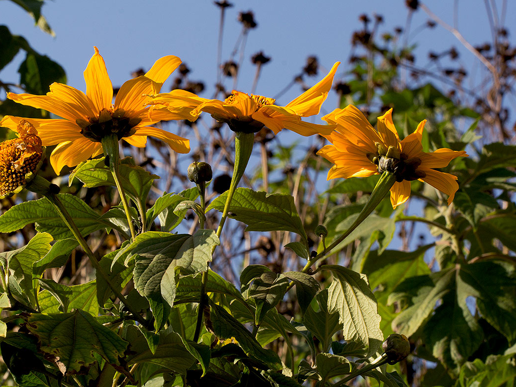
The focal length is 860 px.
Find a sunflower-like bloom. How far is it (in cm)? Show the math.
Position in the image: (255, 109)
Edge pixels: (150, 101), (319, 110)
Size in pixels = √((319 − 150)² + (110 − 101)²) = 169 px
Real size ≈ 9.1 cm
Depth = focal length × real size ÷ size in pixels = 860 × 9.1 ÷ 169 = 46.3 cm
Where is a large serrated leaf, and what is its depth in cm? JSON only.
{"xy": [49, 217], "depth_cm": 49.3}
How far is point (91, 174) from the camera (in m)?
0.505
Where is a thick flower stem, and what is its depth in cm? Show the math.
Position in the image: (236, 178)
Edge pixels: (193, 338), (246, 133)
Size in pixels = √((246 − 193)² + (338 − 133)²) = 212 px
Real size ≈ 11.6 cm
Depth = focal length × real size ÷ size in pixels = 860 × 11.6 ÷ 212 = 47.1 cm
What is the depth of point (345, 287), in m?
0.472
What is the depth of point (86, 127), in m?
0.482
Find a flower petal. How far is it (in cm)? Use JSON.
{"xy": [47, 128], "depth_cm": 47.6}
